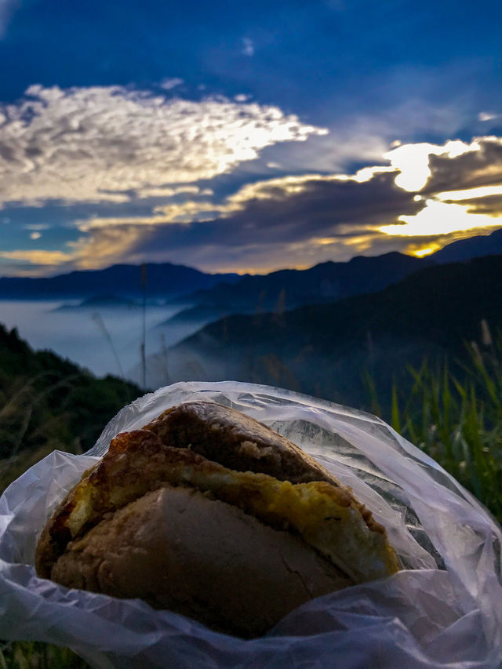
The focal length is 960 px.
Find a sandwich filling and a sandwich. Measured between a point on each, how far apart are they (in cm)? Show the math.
Sandwich filling: at (230, 487), depth ≈ 30.2 cm
Sandwich: at (211, 523), depth ≈ 29.0 cm
Gap in the image plane ≈ 1.1 cm
Depth gap = 30.2 − 29.0 = 1.2 cm
Straight-line distance = √(gap in the image plane² + depth gap²) = √(1.1² + 1.2²) = 1.6 cm
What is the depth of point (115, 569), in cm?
28.9
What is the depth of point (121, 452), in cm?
32.1
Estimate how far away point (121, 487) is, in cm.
31.4
